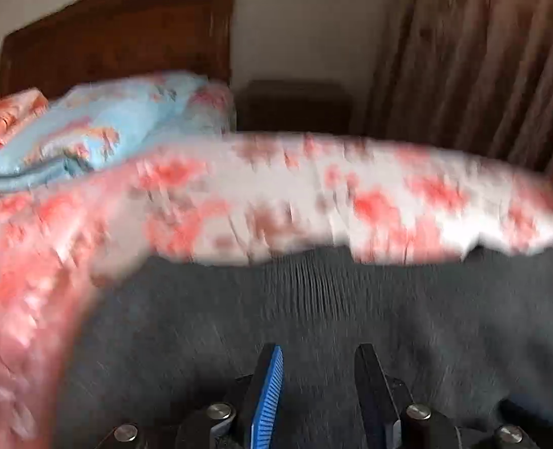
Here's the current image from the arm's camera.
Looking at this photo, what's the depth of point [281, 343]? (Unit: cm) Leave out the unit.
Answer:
15.5
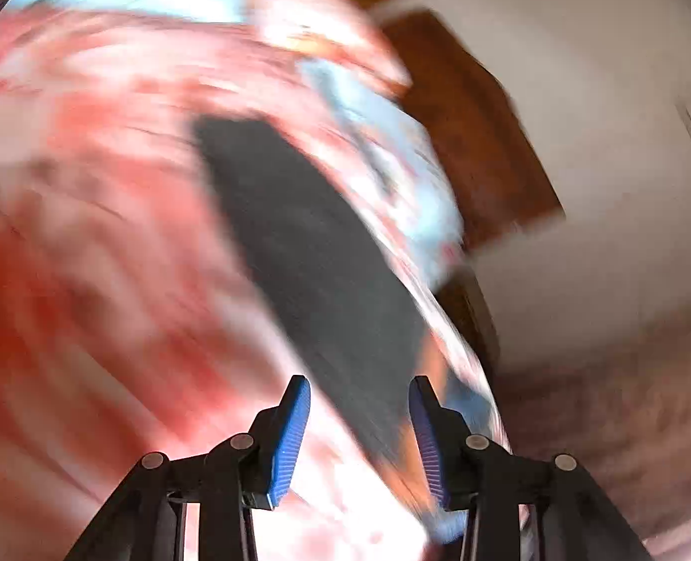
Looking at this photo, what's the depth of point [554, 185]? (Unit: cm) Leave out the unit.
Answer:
133.1
